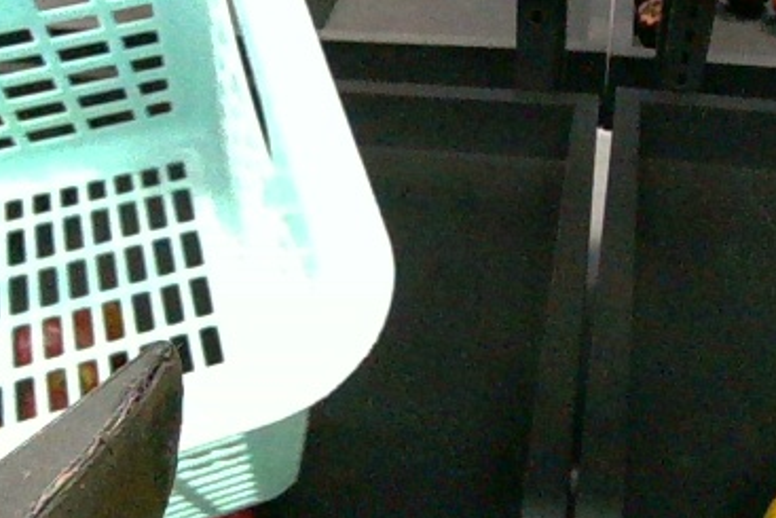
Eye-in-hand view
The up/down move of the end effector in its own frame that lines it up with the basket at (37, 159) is 136 mm down.
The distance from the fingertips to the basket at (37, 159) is 408 mm.
